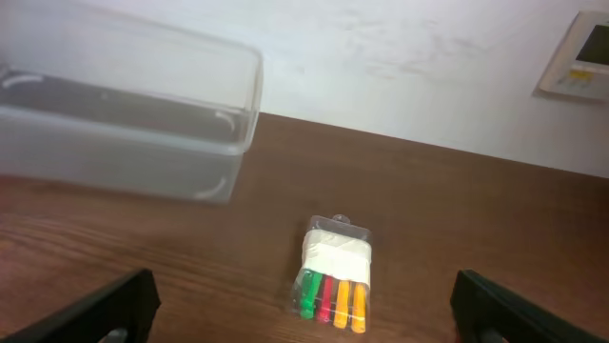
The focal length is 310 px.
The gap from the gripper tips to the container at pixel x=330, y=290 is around 7 inches.
